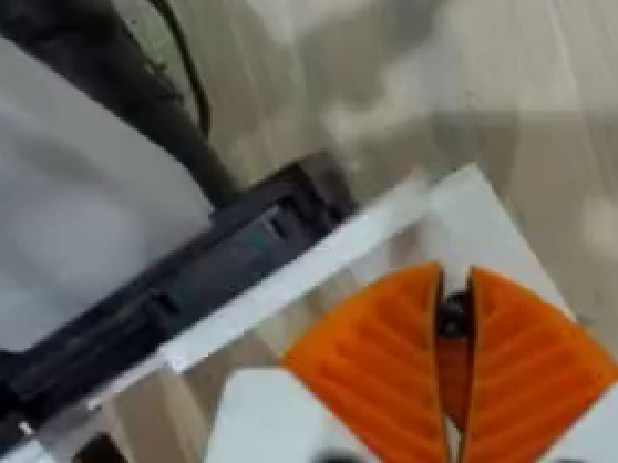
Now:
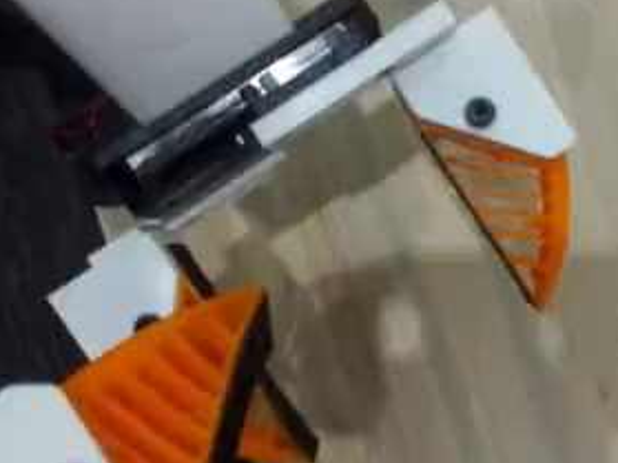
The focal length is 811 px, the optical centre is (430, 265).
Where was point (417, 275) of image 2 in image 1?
hidden
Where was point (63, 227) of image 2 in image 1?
hidden
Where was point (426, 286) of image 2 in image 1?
hidden
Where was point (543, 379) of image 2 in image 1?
out of view
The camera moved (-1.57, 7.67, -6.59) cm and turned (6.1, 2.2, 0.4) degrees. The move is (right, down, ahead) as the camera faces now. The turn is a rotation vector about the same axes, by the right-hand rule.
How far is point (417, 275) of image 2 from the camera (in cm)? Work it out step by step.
Match in image 1: hidden, so can't triangulate
Depth by eye ~ 44.4 cm
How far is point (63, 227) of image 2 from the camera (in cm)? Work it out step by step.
Match in image 1: hidden, so can't triangulate
Depth by eye ~ 131.9 cm
